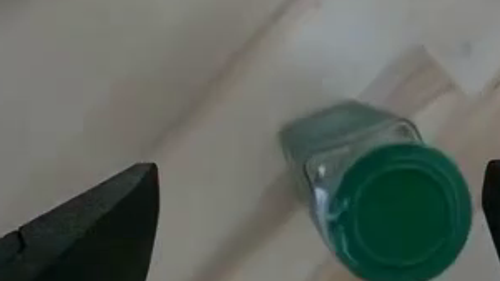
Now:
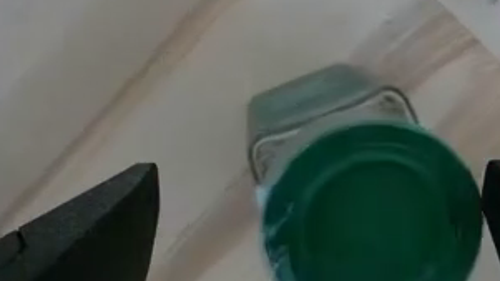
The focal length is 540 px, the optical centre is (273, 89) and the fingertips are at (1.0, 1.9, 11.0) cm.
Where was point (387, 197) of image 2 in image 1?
[412, 193]
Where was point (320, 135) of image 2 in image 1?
[366, 152]
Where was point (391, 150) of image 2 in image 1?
[413, 162]
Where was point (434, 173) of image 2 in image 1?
[444, 178]
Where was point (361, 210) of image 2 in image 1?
[394, 202]
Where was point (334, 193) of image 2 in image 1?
[373, 192]
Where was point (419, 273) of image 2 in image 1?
[432, 245]
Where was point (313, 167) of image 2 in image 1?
[361, 174]
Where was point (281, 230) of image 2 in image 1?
[341, 216]
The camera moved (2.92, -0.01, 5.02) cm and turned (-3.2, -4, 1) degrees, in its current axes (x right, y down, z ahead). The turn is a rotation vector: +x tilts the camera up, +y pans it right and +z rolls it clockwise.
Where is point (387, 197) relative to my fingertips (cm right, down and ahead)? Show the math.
In image 1: (412, 193)
Lens distortion: small
With the camera's turn undone = (412, 193) rotated by (3.2, 4, -1) degrees = (453, 161)
Shift in x = 453 - 387 = 66 px
Pixels from centre = 453 - 273 = 180 px
Depth = (focal length * move right - pixels from centre * move ahead) / shift = (540 * 2.92 - 180 * 5.02) / 66 = (1576.8 - 903.6) / 66 = 673.2 / 66 = 10.2 cm
Right of the camera = (x - centre x) * depth / focal length = (387 - 273) * 10.2 / 540 = 2.2 cm
Down from the camera = (y - centre y) * depth / focal length = (197 - 89) * 10.2 / 540 = 2.0 cm
From the fingertips = (right, down, depth) - fingertips = (2.2, 2.0, 10.2) - (1.0, 1.9, 11.0) = (1.2, 0.1, -0.8) cm
Between the fingers? yes
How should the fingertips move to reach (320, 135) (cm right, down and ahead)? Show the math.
In image 1: (366, 152)
Lens distortion: small
With the camera's turn undone = (366, 152) rotated by (3.2, 4, -1) degrees = (406, 120)
Shift in x = 406 - 320 = 86 px
Pixels from centre = 406 - 273 = 133 px
Depth = (focal length * move right - pixels from centre * move ahead) / shift = (540 * 2.92 - 133 * 5.02) / 86 = (1576.8 - 667.66) / 86 = 909.14 / 86 = 10.6 cm
Right of the camera = (x - centre x) * depth / focal length = (320 - 273) * 10.6 / 540 = 0.9 cm
Down from the camera = (y - centre y) * depth / focal length = (135 - 89) * 10.6 / 540 = 0.9 cm
From the fingertips = (right, down, depth) - fingertips = (0.9, 0.9, 10.6) - (1.0, 1.9, 11.0) = (-0.1, -1.0, -0.4) cm
Between the fingers? maybe
